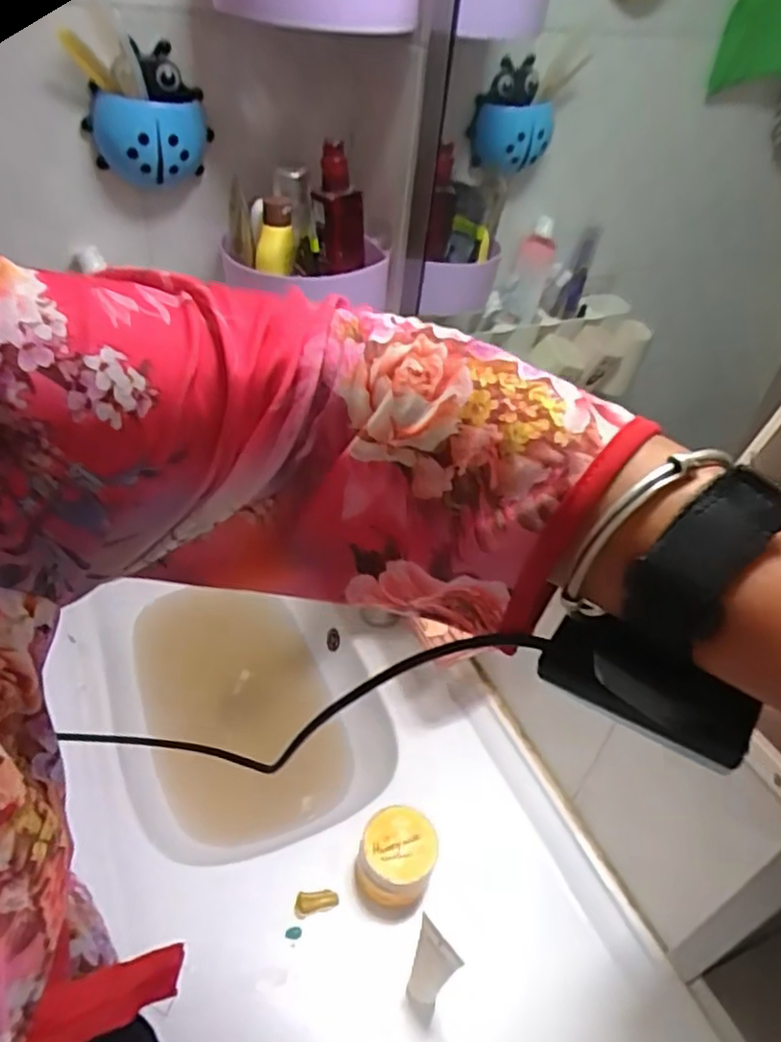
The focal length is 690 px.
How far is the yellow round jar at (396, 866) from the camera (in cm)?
64.4
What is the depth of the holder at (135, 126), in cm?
69.7
